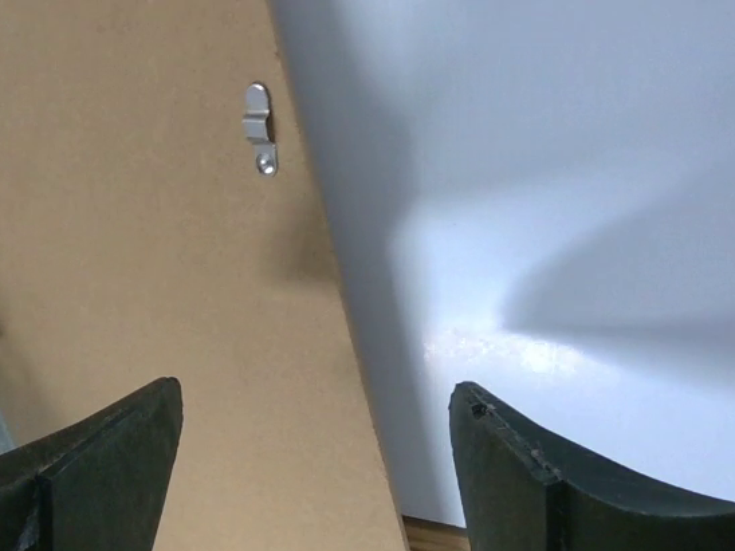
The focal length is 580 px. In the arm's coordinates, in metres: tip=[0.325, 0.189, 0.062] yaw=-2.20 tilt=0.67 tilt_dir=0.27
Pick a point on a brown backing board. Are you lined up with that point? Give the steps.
Brown backing board: pixel (132, 260)
Going straight down, the gripper lands at: (403, 316)
Gap right in the image ≈ -0.103 m
Gap up in the image ≈ 0.005 m
Image right, in the arm's axes = (cos(yaw), sin(yaw)) = (cos(-2.20), sin(-2.20)) = (-0.589, -0.808)
Image up, in the arm's axes = (-sin(yaw), cos(yaw)) = (0.808, -0.589)
Move = gap right * image right + gap up * image up = -0.103 * (-0.589, -0.808) + 0.005 * (0.808, -0.589) = (0.065, 0.080) m
Target = tip + move = (0.325, 0.189) + (0.065, 0.080) = (0.390, 0.269) m
Length of the move = sqrt(0.065^2 + 0.080^2) = 0.103 m
Lined up (within 0.02 m)? 0.103 >= 0.02, so no
